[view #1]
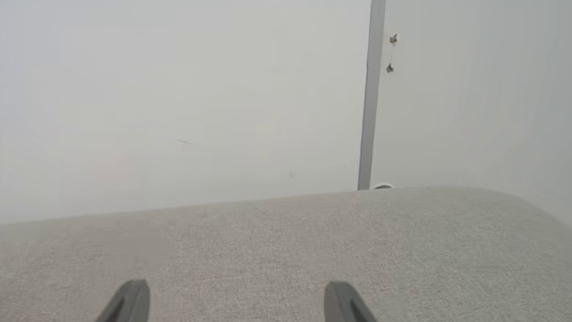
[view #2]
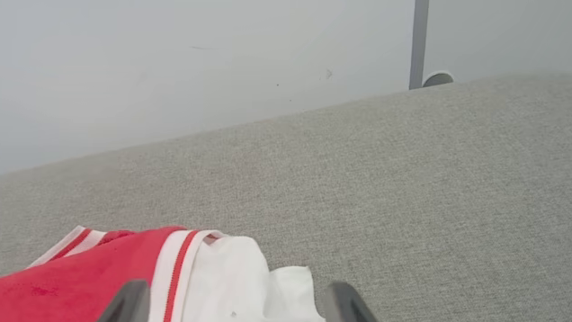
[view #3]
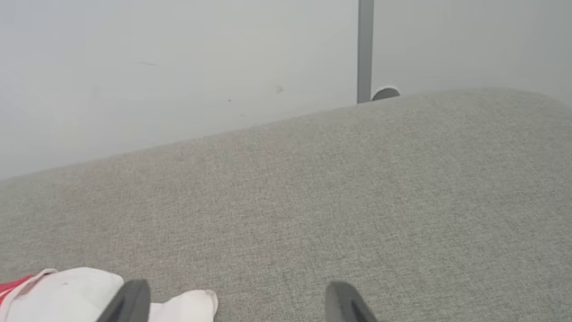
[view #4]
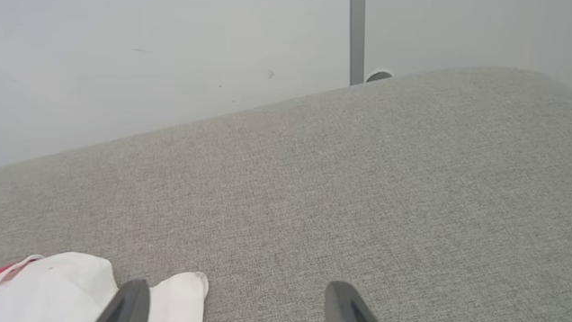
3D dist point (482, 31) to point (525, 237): 0.508 m
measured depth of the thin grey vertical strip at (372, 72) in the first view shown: 0.656 m
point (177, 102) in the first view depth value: 0.577 m
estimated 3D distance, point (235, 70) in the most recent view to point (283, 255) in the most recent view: 0.355 m
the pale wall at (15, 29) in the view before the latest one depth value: 0.468 m
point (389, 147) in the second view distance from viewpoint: 0.340 m
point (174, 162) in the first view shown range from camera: 0.602 m
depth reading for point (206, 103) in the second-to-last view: 0.563 m
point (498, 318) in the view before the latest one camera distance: 0.219 m
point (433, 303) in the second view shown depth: 0.224 m
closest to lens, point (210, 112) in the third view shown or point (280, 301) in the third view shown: point (280, 301) in the third view shown
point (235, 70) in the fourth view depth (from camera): 0.554 m
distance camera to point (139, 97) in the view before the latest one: 0.538 m
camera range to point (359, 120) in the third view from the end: 0.382 m
